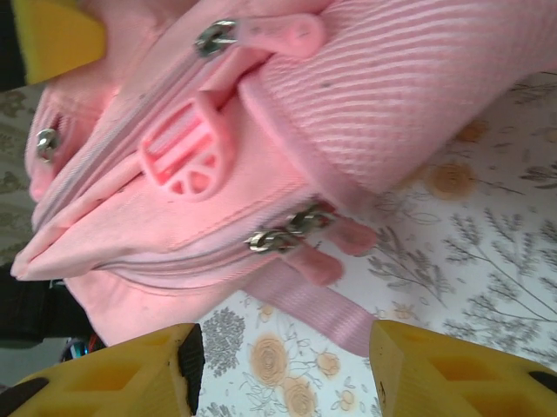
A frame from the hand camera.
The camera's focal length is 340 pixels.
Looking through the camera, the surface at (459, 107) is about 4 inches away.
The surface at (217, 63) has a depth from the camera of 5 inches.
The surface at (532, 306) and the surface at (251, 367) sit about 9 inches from each other.
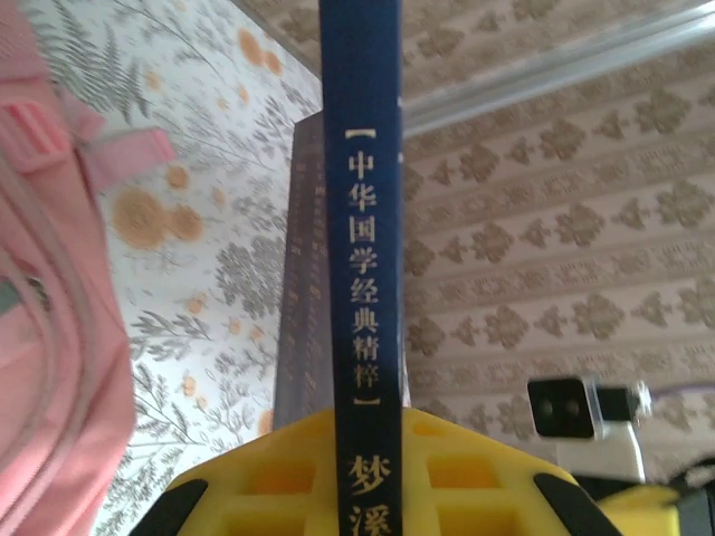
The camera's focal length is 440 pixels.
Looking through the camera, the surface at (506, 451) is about 3 inches away.
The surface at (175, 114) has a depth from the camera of 14 inches.
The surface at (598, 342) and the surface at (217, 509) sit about 27 inches from each other.
